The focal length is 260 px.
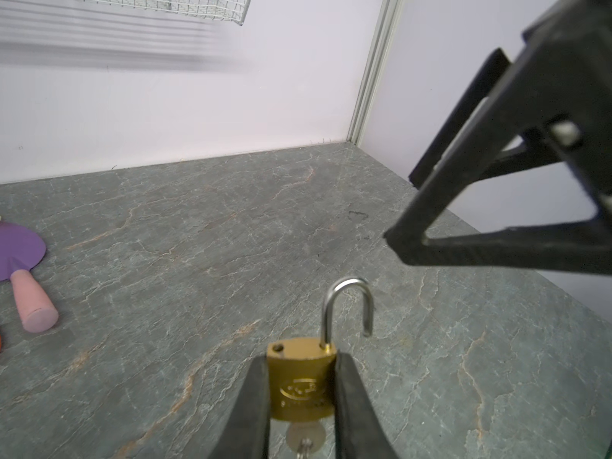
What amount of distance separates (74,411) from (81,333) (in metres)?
0.076

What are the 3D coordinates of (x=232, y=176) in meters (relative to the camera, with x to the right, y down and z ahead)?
(-0.160, -0.109, 0.554)

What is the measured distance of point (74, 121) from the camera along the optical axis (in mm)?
446

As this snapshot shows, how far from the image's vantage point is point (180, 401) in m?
0.248

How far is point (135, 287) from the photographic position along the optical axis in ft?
1.064

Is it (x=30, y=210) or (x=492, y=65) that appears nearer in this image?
(x=492, y=65)

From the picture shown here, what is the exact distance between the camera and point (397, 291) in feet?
1.318

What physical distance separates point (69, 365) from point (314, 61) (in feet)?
2.326

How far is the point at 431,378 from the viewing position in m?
0.312

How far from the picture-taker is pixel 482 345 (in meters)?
0.359

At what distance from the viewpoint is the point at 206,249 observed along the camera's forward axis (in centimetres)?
39.1

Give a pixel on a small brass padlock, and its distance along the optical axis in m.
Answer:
[301,381], 0.082 m

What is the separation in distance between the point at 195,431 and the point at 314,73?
71.4cm

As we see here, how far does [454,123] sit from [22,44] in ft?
1.941

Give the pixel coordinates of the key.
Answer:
(305, 437)

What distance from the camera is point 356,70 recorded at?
2.432 feet

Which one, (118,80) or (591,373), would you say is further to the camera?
(118,80)

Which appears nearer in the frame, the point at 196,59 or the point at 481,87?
the point at 481,87

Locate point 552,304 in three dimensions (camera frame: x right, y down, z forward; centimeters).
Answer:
(40.7, 11.6, 44.2)
